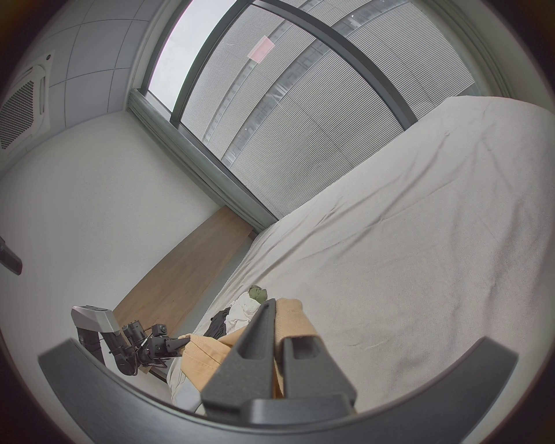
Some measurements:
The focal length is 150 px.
need distance pixel (209, 292) to pixel (397, 125)
Give it in mm.
Answer:
roughly 1860 millimeters
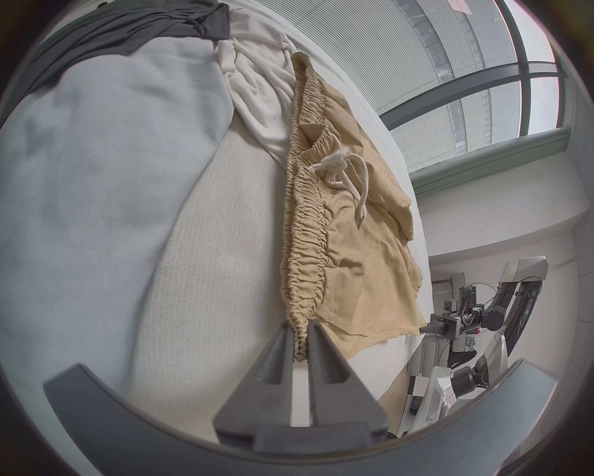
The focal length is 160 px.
need distance pixel (305, 282) to pixel (308, 312)
Give it in mm.
Answer:
roughly 17 millimeters
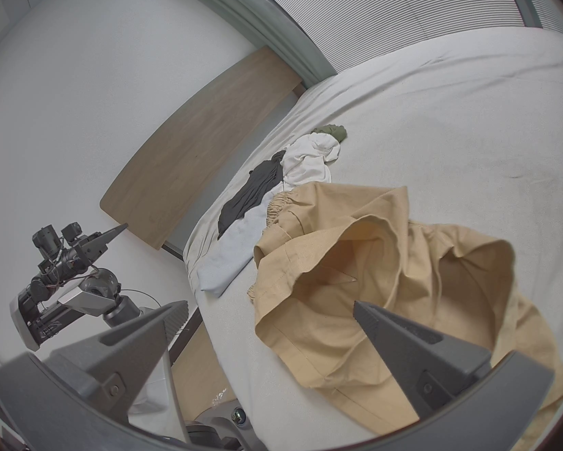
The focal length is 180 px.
need distance pixel (205, 96) to pixel (169, 142)
Give it in mm.
Answer:
roughly 341 millimeters
